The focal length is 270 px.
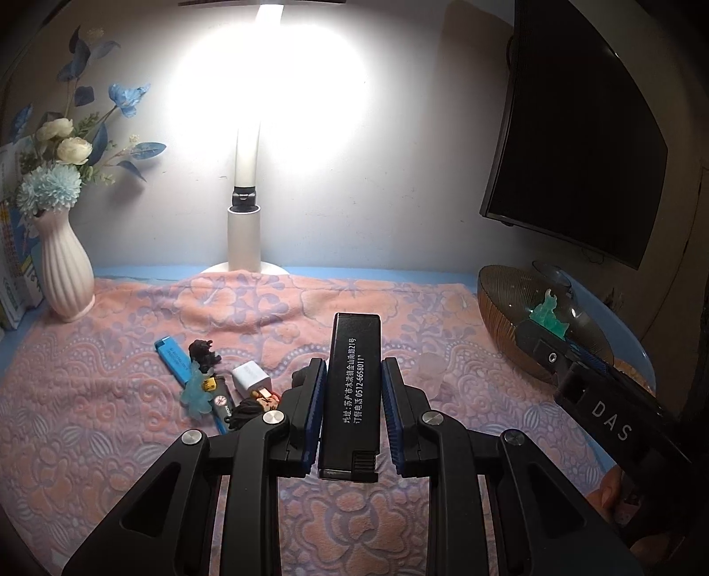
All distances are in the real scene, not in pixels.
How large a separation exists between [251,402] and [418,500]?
15.8 cm

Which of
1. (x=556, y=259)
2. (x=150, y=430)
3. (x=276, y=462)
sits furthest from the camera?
(x=556, y=259)

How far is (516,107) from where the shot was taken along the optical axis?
275 mm

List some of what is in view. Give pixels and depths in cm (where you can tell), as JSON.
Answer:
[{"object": "white charger", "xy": [251, 377], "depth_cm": 22.5}, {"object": "blue lighter", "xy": [175, 361], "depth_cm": 23.0}, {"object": "pink towel", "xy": [133, 443]}, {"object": "black lighter", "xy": [352, 399], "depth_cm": 10.7}]

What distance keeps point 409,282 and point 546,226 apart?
29.2 centimetres

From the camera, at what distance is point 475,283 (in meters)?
0.537

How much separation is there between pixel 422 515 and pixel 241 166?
1.355 feet

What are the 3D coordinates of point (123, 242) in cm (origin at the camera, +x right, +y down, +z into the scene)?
(-41.2, -9.7, 35.8)

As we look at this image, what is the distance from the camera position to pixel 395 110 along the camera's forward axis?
13.87 inches

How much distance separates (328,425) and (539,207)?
1.579ft

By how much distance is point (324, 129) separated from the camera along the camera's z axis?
35.2 centimetres

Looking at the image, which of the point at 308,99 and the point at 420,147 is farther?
the point at 420,147

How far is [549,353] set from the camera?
11.3cm

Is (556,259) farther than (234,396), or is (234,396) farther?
(556,259)

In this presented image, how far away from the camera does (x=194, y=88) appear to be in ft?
0.857

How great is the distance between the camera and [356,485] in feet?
0.585

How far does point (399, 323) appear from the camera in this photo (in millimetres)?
364

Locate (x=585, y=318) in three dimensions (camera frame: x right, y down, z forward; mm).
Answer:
(426, 42, 360)
